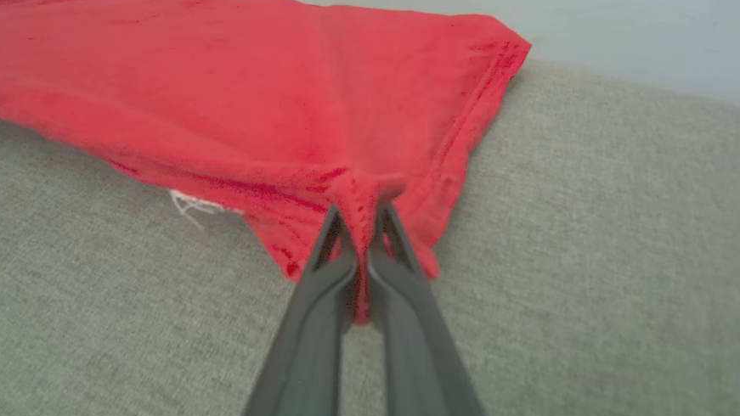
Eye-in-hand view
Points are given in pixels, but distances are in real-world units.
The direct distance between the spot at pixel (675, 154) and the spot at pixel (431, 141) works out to 0.131 m.
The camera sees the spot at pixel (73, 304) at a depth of 0.151 m.
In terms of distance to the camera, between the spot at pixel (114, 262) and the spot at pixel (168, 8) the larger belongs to the spot at pixel (168, 8).
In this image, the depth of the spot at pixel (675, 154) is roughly 0.215 m.
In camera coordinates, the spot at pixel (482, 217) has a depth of 0.181 m.
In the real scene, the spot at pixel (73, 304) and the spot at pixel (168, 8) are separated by 0.231 m, point to point.
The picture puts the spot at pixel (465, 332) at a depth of 0.151 m.
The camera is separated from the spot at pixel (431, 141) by 0.199 m.
